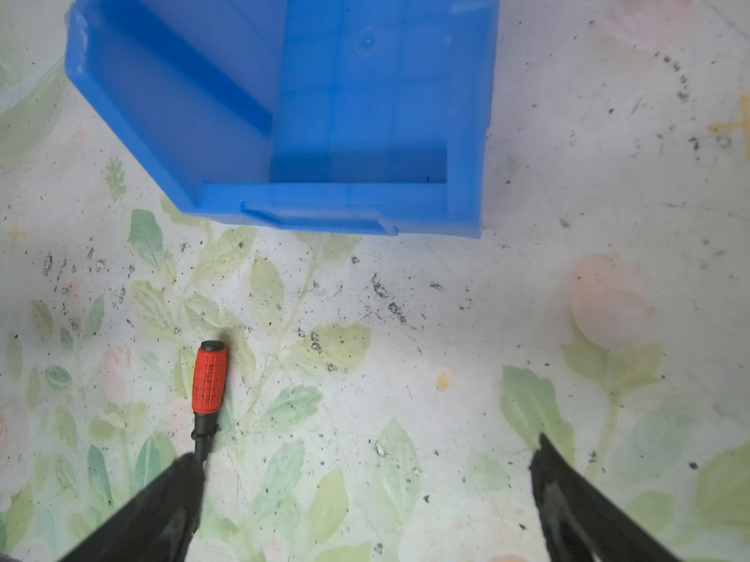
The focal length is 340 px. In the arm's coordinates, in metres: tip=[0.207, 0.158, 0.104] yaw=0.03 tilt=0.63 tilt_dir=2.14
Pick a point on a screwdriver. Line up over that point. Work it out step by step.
Screwdriver: pixel (211, 354)
Where the gripper would land: (426, 384)
Offset right in the picture ≈ -0.134 m
Offset up in the picture ≈ 0.011 m
Picture right, in the arm's axes = (cos(yaw), sin(yaw)) = (cos(0.03), sin(0.03)) = (1.000, 0.030)
Picture up, in the arm's axes = (-sin(yaw), cos(yaw)) = (-0.030, 1.000)
Move = offset right * picture right + offset up * picture up = -0.134 * (1.000, 0.030) + 0.011 * (-0.030, 1.000) = (-0.134, 0.007) m
New position = tip + move = (0.207, 0.158) + (-0.134, 0.007) = (0.073, 0.165) m
Distance to move = sqrt((-0.134)^2 + 0.007^2) = 0.134 m
Already lined up (within 0.02 m)? 0.134 >= 0.02, so no
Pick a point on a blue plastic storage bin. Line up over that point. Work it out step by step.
Blue plastic storage bin: pixel (291, 88)
Where the gripper would land: (426, 384)
Offset right in the picture ≈ -0.085 m
Offset up in the picture ≈ 0.173 m
Picture right, in the arm's axes = (cos(yaw), sin(yaw)) = (cos(0.03), sin(0.03)) = (1.000, 0.030)
Picture up, in the arm's axes = (-sin(yaw), cos(yaw)) = (-0.030, 1.000)
Move = offset right * picture right + offset up * picture up = -0.085 * (1.000, 0.030) + 0.173 * (-0.030, 1.000) = (-0.090, 0.170) m
New position = tip + move = (0.207, 0.158) + (-0.090, 0.170) = (0.117, 0.328) m
Distance to move = sqrt((-0.090)^2 + 0.170^2) = 0.192 m
Already lined up (within 0.02 m)? 0.192 >= 0.02, so no
